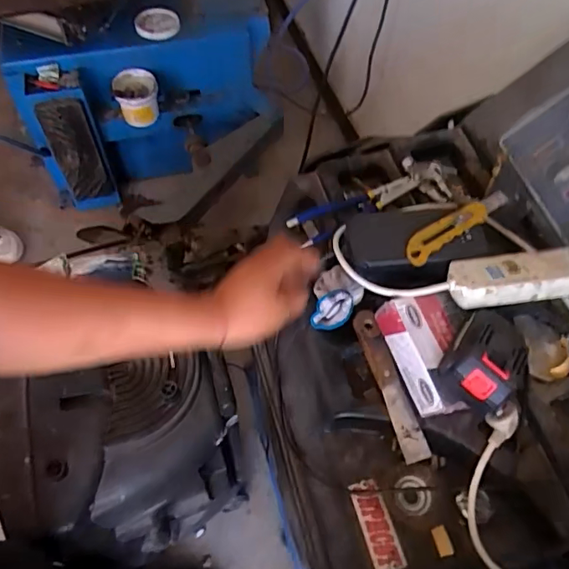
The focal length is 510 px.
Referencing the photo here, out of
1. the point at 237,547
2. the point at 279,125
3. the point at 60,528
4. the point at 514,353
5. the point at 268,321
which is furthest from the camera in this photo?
the point at 279,125

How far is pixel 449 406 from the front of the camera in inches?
22.40

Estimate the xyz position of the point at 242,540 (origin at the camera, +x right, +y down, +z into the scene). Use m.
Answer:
(-0.103, 0.622, 1.257)

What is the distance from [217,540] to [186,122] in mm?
1157

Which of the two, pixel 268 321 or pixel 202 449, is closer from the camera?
pixel 268 321

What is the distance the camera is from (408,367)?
0.61 m

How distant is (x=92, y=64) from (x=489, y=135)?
1.13m

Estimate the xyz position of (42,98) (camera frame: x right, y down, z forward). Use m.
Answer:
(-0.652, -0.502, 1.375)

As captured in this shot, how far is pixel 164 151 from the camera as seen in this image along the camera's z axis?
1628mm

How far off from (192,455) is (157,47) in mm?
1228

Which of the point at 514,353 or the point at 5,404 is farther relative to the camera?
the point at 5,404

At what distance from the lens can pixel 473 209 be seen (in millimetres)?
656

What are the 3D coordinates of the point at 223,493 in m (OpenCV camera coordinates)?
(-0.132, 0.455, 1.125)

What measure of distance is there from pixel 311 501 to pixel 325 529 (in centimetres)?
3.8

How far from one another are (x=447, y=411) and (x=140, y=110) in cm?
122.5

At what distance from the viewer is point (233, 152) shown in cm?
142.6

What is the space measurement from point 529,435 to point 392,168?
43.2cm

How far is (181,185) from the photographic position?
1.75 m

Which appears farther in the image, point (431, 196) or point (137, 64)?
point (137, 64)

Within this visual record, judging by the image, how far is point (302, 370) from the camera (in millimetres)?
695

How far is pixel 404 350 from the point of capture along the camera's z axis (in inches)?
23.86

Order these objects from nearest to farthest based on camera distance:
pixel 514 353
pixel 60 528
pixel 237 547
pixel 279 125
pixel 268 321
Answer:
pixel 268 321 < pixel 514 353 < pixel 60 528 < pixel 237 547 < pixel 279 125

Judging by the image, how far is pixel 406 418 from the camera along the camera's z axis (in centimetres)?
62.6
